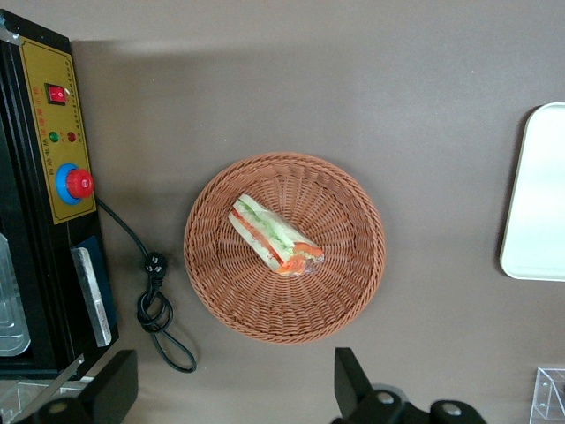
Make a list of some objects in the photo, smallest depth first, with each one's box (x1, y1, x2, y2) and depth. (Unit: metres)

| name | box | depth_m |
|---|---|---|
| wrapped sandwich | [229, 194, 324, 276] | 0.425 |
| brown wicker basket | [185, 153, 385, 344] | 0.518 |
| white tray | [501, 103, 565, 281] | 0.527 |

